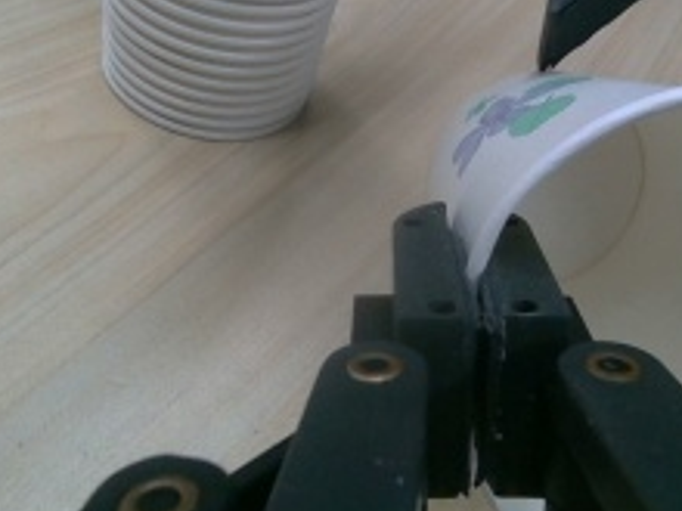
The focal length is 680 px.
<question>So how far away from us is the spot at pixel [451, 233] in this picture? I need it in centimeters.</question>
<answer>roughly 9.7 centimeters</answer>
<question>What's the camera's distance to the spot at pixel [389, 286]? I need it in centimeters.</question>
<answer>roughly 20.6 centimeters</answer>
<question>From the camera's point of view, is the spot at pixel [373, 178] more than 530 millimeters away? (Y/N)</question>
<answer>N</answer>
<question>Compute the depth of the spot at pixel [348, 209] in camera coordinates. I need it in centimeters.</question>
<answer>roughly 22.3 centimeters</answer>
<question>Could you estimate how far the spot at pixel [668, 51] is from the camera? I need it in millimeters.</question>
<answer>roughly 365 millimeters</answer>
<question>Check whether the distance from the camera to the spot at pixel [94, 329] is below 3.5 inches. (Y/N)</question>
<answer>N</answer>
